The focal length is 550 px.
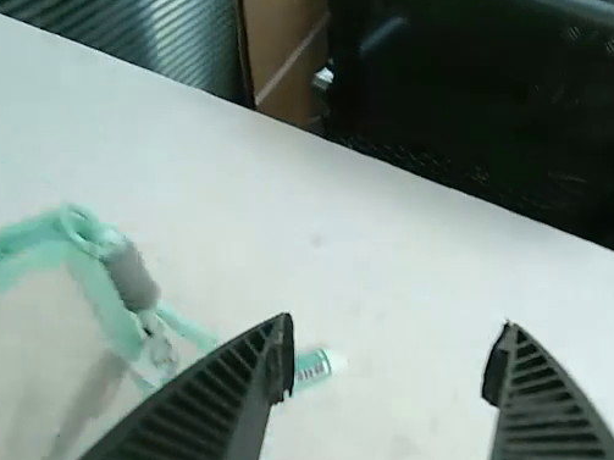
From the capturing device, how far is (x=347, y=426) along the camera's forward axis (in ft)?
1.199

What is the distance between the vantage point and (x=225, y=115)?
558 mm

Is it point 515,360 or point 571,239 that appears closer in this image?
point 515,360

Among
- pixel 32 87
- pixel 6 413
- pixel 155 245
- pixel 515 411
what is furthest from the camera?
pixel 32 87

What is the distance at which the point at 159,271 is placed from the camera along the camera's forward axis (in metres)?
0.434

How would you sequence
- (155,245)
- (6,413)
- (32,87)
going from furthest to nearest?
1. (32,87)
2. (155,245)
3. (6,413)

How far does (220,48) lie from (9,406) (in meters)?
1.050

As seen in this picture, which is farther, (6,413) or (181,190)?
(181,190)

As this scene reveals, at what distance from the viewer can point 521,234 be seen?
48.3 centimetres

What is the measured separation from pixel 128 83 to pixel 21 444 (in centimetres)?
36.6

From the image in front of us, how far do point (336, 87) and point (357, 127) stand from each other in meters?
0.058

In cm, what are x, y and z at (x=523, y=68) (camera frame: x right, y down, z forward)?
(19.6, -14.6, 49.7)

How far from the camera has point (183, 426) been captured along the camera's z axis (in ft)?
0.311

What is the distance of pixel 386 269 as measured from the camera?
450 mm

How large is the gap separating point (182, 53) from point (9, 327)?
883 millimetres

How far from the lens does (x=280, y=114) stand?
132.2cm

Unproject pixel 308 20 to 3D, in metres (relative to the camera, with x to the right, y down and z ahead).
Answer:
(0.003, -0.484, 1.284)

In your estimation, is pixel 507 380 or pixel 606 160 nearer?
pixel 507 380

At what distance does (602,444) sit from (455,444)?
298 mm

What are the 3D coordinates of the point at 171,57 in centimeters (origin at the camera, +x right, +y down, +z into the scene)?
(-27.5, -35.0, 114.0)

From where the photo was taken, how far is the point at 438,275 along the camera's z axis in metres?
0.449

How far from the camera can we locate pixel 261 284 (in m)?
0.433

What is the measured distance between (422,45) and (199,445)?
52.5cm
